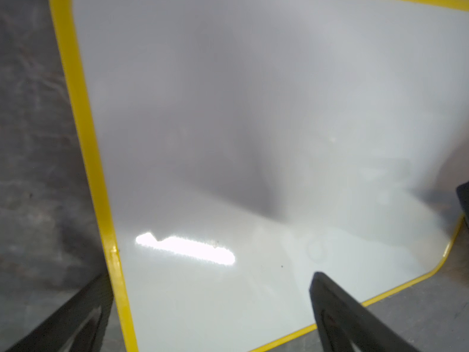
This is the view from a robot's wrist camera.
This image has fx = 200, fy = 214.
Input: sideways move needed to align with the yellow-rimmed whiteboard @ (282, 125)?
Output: Around 1.4 inches right.
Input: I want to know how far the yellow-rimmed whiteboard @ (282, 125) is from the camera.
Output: Somewhere near 3.8 inches.
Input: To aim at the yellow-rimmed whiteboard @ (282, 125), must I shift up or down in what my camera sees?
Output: Go up to aim at the yellow-rimmed whiteboard @ (282, 125).
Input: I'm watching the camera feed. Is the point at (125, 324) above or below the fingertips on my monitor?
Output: In the image, the point at (125, 324) is below the fingertips.
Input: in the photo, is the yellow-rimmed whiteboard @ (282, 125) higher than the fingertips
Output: Yes.
